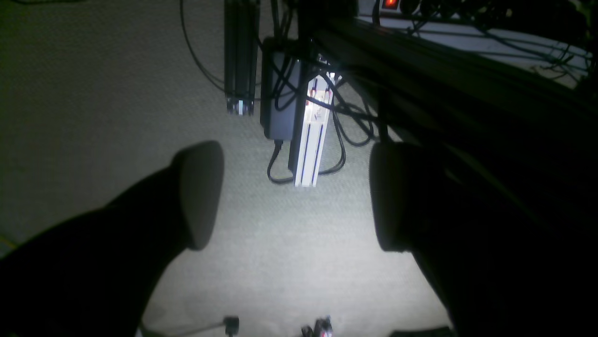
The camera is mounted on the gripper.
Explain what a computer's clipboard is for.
It temporarily holds copied or cut content so that it can be pasted elsewhere.
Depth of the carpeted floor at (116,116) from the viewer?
25.3 inches
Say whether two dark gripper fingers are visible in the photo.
Yes, two are visible.
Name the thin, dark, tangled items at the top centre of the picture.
Black cables
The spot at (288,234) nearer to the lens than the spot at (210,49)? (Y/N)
N
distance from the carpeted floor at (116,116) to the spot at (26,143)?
10.3 inches
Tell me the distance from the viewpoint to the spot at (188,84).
24.4 inches
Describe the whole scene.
A dim view shows two dark gripper fingers reaching in from the left and right over a plain grey surface. Near the top are dark, box-like objects, tangled black cables and a bright, pale strip. A long dark shape runs diagonally across the upper right.
